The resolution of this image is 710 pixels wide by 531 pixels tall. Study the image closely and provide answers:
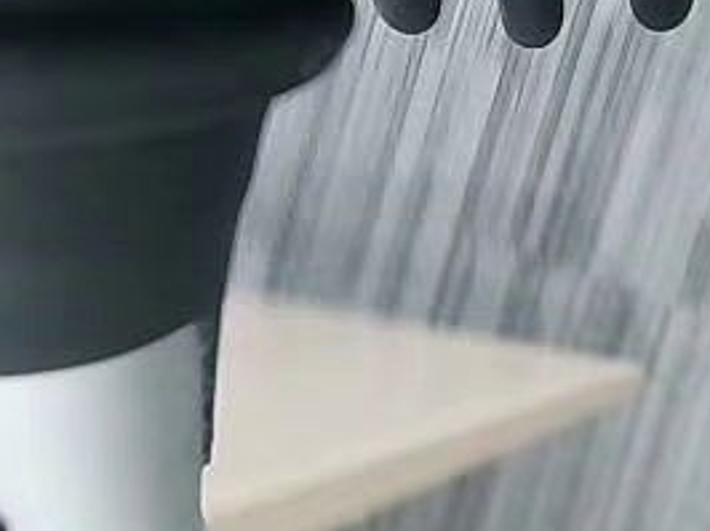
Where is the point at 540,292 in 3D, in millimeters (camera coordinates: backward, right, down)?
(-658, 145, 21)

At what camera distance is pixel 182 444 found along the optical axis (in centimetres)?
8.1

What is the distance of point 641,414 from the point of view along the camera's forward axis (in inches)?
24.25

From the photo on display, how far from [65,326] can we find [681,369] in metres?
0.600

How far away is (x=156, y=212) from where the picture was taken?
0.063m

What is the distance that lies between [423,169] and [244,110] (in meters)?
0.657

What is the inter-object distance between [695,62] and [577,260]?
0.572 feet

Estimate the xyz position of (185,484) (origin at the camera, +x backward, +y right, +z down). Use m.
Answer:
(-0.085, -0.016, 0.021)

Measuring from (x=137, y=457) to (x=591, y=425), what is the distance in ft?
1.973

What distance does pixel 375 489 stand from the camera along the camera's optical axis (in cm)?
28.5

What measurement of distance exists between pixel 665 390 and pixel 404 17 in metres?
0.502

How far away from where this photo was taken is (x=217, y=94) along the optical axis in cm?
6.1

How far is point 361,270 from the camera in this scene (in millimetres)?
744

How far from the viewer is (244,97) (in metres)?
0.064

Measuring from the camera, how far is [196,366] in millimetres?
78

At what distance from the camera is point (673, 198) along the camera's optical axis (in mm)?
603

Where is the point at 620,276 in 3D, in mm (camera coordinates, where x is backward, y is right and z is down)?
(-625, 201, 9)

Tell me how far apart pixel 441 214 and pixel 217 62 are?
652 mm
